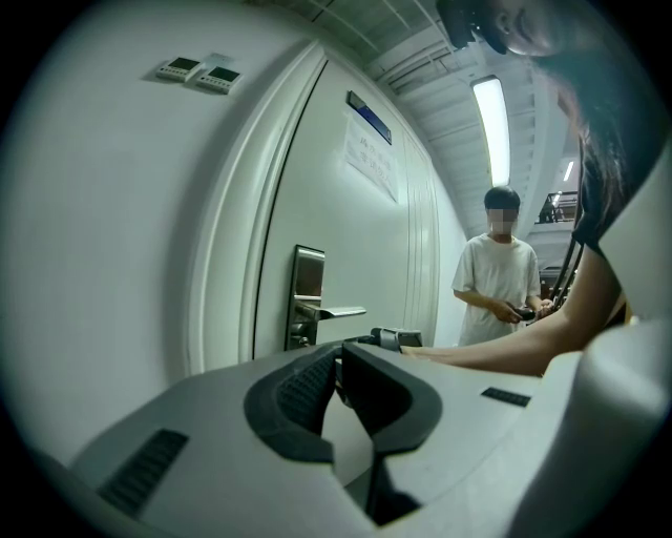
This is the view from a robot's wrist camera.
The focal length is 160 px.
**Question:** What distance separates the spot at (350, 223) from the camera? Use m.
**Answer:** Somewhere near 0.414 metres.

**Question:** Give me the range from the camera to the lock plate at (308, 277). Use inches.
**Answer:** Depth: 12.6 inches.

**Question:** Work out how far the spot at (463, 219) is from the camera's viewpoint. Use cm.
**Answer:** Its depth is about 207.0 centimetres.

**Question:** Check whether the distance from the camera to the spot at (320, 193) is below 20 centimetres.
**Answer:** No

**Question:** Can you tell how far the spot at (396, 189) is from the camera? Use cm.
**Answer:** The camera is 59.3 centimetres from the spot at (396, 189).

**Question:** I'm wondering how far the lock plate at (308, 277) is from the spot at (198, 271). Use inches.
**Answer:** Best guess: 7.6 inches.

